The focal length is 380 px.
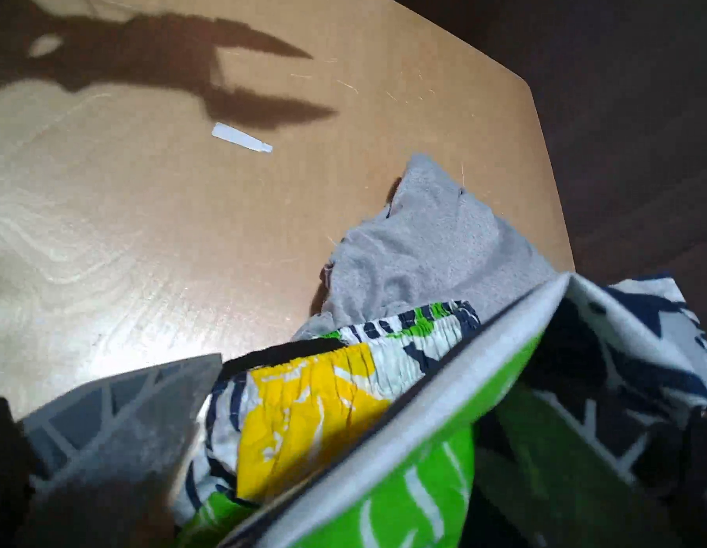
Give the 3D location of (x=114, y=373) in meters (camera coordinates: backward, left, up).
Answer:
(-0.182, 0.120, -0.051)

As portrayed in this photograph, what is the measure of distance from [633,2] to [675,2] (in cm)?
16.8

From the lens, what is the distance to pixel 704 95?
722mm

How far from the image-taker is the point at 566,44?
1.20 metres

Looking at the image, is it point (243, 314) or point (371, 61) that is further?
point (371, 61)

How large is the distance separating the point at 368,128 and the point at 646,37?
1118 millimetres

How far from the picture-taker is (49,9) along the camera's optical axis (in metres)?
0.24

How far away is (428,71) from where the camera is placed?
434 mm

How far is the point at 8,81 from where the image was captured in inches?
8.21

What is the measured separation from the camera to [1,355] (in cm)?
15.9

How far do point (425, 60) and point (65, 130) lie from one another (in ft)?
1.29

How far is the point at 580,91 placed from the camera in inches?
43.17

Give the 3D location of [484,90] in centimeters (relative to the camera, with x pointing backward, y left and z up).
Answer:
(-48.0, -17.5, 24.3)

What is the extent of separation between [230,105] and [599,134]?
1109 millimetres

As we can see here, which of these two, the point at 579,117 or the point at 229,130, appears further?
the point at 579,117

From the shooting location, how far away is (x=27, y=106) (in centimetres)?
20.9

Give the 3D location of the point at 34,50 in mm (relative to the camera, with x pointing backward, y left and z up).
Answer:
(-226, 235, 162)

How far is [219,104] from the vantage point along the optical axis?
0.28 meters

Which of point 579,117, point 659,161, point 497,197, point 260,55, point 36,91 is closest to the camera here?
point 36,91

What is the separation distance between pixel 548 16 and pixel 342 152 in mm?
1558

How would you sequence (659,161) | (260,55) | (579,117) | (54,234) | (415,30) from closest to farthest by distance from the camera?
(54,234) → (260,55) → (415,30) → (659,161) → (579,117)

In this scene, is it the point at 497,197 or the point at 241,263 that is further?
the point at 497,197

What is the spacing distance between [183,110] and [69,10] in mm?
144
